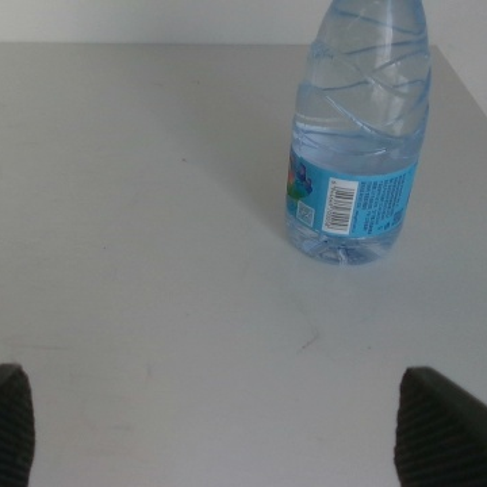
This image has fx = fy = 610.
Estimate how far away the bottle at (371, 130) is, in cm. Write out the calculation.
Real size ≈ 6.4 cm
Endpoints: (294, 117), (423, 139)
Size in the image = √((423 − 294)² + (139 − 117)²) = 131 px
Distance from the camera = focal length × real size / size in the image = 610 × 6.4 / 131 = 29.8 cm
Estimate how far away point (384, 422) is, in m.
0.267
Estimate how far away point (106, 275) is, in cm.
34.2
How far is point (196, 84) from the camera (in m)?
0.533
